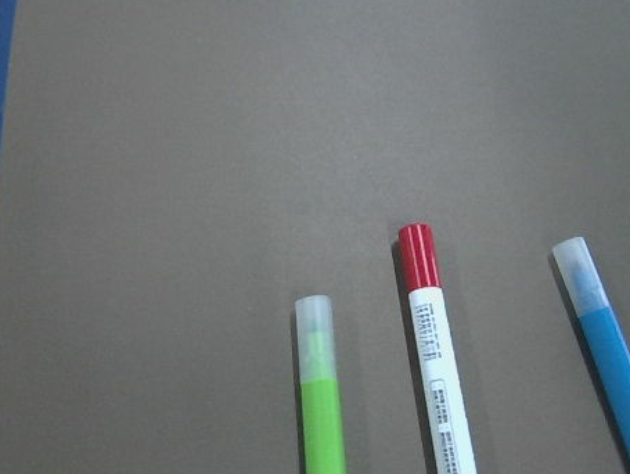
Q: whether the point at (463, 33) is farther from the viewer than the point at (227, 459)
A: Yes.
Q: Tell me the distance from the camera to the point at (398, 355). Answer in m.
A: 0.279 meters.
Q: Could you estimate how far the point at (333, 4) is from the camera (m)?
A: 0.357 meters.
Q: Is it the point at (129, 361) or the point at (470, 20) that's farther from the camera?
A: The point at (470, 20).
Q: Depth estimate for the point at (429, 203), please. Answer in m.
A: 0.313 meters.
